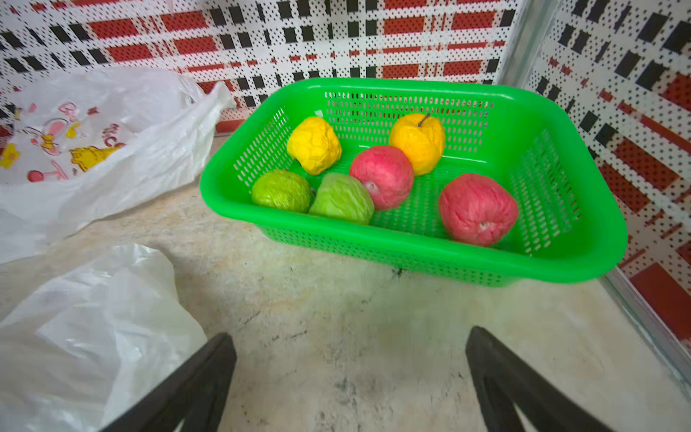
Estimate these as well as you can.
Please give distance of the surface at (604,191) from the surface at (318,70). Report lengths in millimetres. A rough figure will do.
roughly 443 mm
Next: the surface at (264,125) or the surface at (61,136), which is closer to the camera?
the surface at (264,125)
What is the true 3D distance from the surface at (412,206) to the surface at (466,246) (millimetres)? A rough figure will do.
roughly 153 mm
